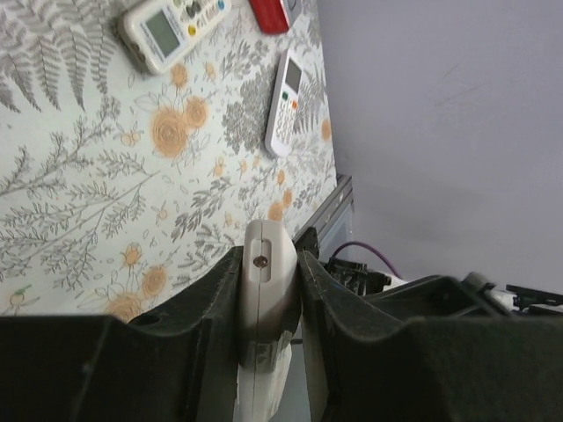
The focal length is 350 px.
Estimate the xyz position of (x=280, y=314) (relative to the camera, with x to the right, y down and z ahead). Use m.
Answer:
(0.002, 0.034, 0.117)

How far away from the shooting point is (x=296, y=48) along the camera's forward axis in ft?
1.656

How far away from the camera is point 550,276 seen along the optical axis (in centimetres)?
64.1

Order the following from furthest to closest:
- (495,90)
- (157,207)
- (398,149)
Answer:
(398,149) → (495,90) → (157,207)

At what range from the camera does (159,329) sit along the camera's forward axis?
2.64 inches

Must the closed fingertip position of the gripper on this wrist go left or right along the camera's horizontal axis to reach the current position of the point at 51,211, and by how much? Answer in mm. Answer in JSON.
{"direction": "left", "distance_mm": 156}

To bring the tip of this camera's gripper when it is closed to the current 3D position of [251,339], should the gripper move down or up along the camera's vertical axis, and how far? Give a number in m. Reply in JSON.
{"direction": "down", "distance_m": 0.025}

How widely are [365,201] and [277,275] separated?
2.181 ft

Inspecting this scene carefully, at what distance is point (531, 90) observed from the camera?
0.512 meters

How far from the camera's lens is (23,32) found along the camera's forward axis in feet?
0.707

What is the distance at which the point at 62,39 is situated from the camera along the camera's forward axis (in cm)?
23.5

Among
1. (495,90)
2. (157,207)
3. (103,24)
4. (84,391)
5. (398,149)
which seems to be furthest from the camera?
(398,149)

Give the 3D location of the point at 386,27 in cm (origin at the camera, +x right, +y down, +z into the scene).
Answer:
(18.3, -30.6, 56.0)

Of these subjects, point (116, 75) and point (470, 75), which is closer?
point (116, 75)

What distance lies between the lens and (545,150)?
0.541 metres

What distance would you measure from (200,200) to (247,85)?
0.510 ft

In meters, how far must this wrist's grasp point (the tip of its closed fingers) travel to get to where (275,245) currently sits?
0.024

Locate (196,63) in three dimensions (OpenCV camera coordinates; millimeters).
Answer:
(-78, -150, 343)

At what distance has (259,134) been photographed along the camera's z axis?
17.69 inches

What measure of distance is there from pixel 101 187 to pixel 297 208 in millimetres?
342

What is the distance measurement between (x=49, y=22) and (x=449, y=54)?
541 mm

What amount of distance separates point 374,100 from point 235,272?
0.598 metres

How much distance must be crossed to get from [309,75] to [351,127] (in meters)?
0.169

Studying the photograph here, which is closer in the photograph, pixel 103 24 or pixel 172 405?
pixel 172 405

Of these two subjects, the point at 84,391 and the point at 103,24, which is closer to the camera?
the point at 84,391

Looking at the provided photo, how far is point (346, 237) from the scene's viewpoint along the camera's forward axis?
779 mm

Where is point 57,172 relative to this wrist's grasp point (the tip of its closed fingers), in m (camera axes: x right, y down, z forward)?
(-0.152, -0.047, 0.093)
